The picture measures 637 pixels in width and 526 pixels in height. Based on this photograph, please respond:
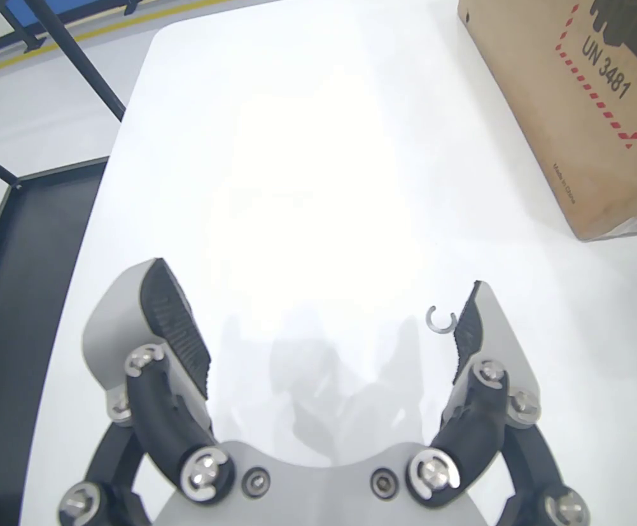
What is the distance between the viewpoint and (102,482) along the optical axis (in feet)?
0.225

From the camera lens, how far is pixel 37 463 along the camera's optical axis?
0.181m

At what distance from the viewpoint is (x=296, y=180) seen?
10.01 inches

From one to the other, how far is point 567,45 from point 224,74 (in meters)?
0.315

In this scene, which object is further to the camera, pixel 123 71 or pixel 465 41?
pixel 123 71

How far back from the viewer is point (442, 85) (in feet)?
0.920

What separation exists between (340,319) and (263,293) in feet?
0.188

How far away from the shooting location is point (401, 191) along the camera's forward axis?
235 mm

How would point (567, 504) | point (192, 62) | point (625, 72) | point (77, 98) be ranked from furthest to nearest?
point (77, 98)
point (192, 62)
point (625, 72)
point (567, 504)

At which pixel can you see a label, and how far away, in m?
[625, 53], 0.138 m

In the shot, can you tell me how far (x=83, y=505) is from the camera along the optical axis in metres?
0.061

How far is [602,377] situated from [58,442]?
33.2 cm

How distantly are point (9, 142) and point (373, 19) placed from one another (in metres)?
1.964

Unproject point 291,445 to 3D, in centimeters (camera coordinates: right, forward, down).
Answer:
(-1.5, 16.6, 10.2)

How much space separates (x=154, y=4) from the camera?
1.867m

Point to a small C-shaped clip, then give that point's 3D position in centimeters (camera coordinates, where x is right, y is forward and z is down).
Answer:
[441, 320], at (7.6, 18.7, 3.6)

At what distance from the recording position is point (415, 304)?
0.637ft

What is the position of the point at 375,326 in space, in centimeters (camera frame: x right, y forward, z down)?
(3.6, 19.2, 4.0)

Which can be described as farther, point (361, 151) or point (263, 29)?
point (263, 29)

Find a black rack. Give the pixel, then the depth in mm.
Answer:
[48, 20], 411 mm
